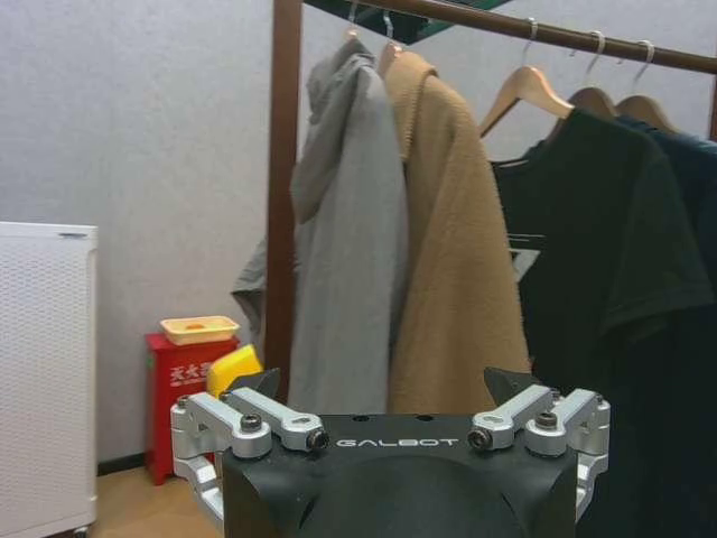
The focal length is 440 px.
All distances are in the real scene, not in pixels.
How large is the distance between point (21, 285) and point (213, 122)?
1.027m

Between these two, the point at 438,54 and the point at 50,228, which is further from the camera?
the point at 438,54

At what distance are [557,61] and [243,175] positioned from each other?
1.359 m

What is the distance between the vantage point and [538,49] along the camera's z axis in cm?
154.2

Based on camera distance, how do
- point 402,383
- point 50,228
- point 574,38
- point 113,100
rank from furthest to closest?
point 113,100 > point 50,228 > point 574,38 > point 402,383

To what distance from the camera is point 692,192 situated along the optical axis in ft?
1.358

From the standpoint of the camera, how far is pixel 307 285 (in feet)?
1.620

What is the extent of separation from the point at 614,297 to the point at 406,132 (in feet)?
0.798

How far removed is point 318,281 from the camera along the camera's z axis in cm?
47.8

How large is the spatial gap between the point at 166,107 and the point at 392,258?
5.929ft

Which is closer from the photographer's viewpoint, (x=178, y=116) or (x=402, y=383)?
(x=402, y=383)

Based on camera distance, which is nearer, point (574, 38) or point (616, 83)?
point (574, 38)

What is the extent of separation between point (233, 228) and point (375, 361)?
1.843 metres

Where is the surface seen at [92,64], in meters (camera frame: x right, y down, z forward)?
(-1.000, -0.788, 1.635)

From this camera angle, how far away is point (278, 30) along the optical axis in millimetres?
536

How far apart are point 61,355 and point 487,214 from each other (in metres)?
1.423

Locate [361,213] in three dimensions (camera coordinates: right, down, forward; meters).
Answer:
(0.000, -0.050, 0.360)

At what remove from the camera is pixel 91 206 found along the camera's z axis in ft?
5.621

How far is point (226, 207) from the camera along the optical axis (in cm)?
202.2

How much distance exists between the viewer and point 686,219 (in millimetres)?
370

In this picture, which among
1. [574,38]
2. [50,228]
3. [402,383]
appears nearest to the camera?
[402,383]

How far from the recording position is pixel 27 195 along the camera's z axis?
1.591 metres

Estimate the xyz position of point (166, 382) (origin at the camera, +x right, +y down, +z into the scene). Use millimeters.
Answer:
(-769, 422, 1743)
